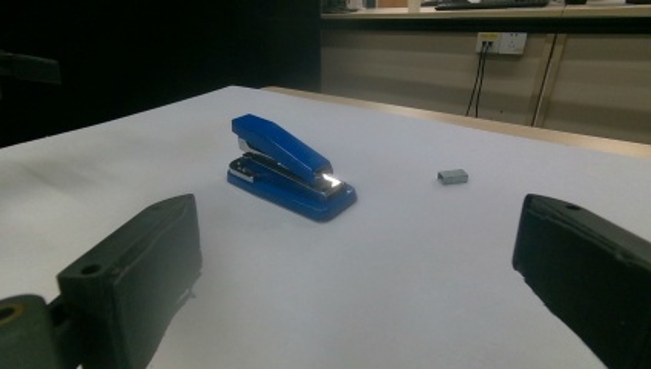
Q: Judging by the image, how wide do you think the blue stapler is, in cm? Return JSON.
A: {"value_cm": 5.6}
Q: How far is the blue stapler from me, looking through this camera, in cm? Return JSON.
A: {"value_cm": 29.5}
